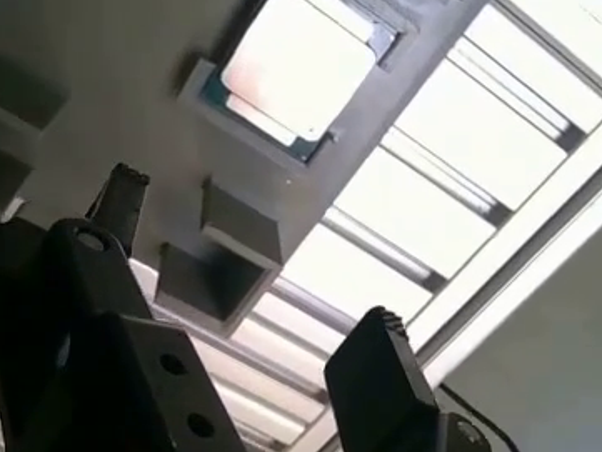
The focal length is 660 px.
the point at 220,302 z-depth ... 10.1 inches
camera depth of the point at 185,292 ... 9.7 inches
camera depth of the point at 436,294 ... 12.0 inches
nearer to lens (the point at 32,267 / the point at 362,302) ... the point at 32,267
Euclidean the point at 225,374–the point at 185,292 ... 3.1 inches
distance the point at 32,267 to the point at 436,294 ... 9.0 inches
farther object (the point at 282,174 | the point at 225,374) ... the point at 225,374
